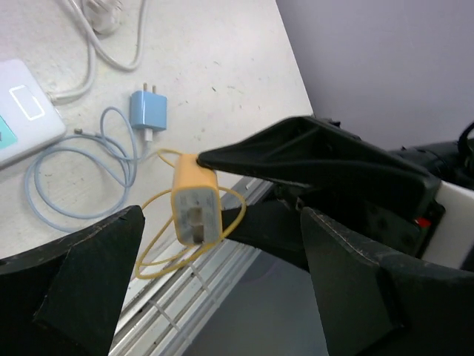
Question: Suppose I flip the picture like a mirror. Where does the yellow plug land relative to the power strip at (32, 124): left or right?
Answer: Left

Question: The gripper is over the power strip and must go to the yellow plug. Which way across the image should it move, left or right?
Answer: Right

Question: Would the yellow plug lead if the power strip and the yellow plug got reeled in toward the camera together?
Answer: Yes

